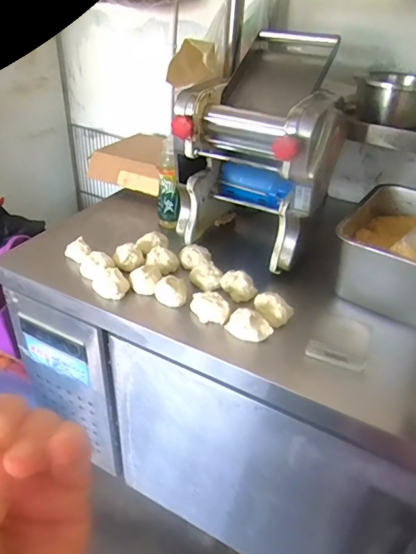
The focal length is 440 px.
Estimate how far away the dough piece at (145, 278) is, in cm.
90.4
